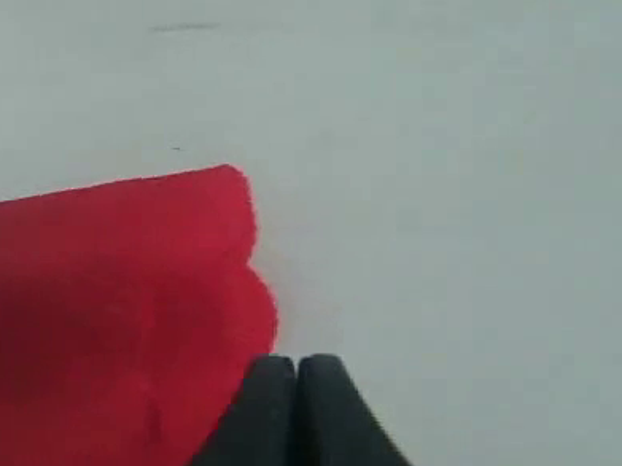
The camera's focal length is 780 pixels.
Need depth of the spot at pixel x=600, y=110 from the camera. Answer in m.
0.263 m or so.

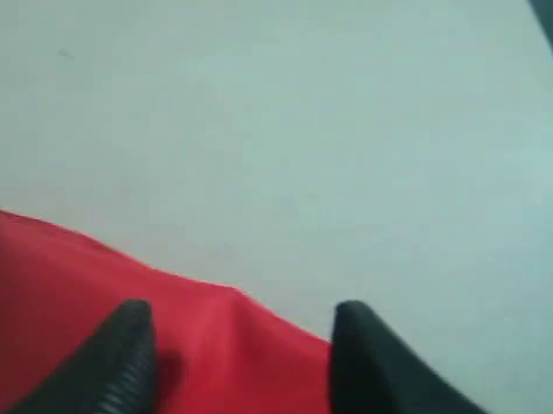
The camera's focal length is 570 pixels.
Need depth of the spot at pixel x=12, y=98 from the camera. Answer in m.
0.352 m or so.

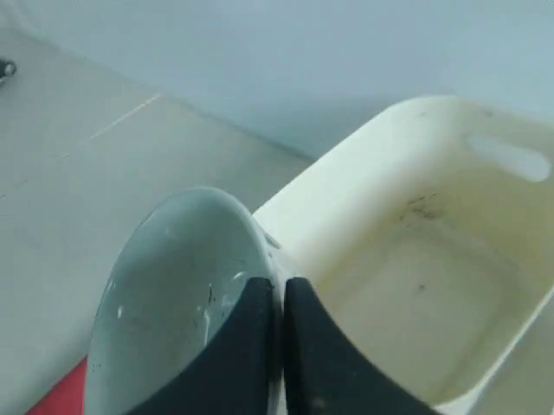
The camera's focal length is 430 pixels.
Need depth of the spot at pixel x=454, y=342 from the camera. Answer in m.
0.358 m or so.

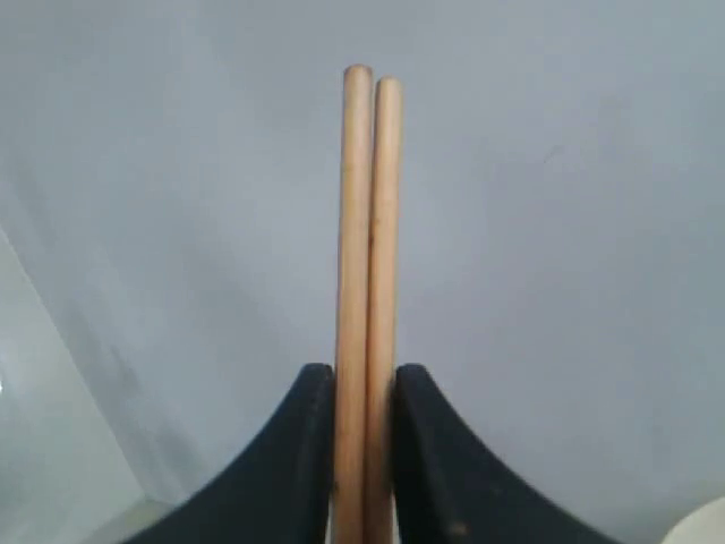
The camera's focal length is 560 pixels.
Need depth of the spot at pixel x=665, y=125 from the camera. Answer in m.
0.273 m or so.

